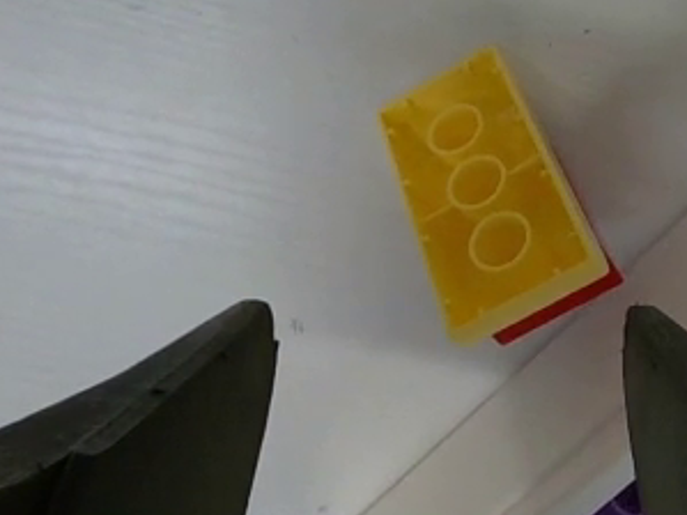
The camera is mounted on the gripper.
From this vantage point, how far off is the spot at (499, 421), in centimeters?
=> 22.7
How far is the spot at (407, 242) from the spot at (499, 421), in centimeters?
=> 5.1
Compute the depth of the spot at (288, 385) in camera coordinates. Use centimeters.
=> 24.5
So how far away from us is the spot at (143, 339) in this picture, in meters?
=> 0.240
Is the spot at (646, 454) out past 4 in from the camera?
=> yes
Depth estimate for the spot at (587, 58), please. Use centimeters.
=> 19.7
